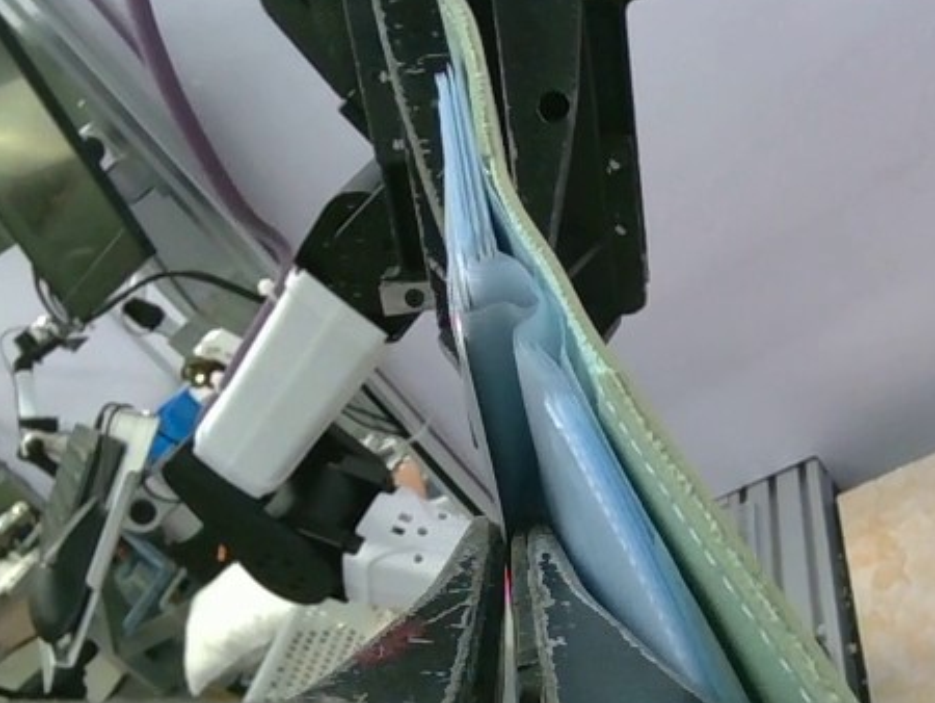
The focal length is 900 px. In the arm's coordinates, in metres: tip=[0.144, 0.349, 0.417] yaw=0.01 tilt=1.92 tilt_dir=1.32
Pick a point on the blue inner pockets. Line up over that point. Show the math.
Blue inner pockets: pixel (591, 469)
Spot straight below the gripper: below the picture
Offset right in the picture ≈ 0.025 m
Offset up in the picture ≈ -0.028 m, after correcting for the viewing angle (in raw pixels, the point is above the landing spot)
Picture right, in the arm's axes = (cos(yaw), sin(yaw)) = (cos(0.01), sin(0.01)) = (1.000, 0.010)
Picture up, in the arm's axes = (-sin(yaw), cos(yaw)) = (-0.010, 1.000)
Move = offset right × picture right + offset up × picture up = 0.025 × (1.000, 0.010) + (-0.028) × (-0.010, 1.000) = (0.025, -0.028) m
Goal = tip + move = (0.144, 0.349) + (0.025, -0.028) = (0.169, 0.321) m
Distance to move = √(0.025² + (-0.028)²) = 0.038 m
Lined up to begin with (within 0.02 m)? 0.038 ≥ 0.02, so no
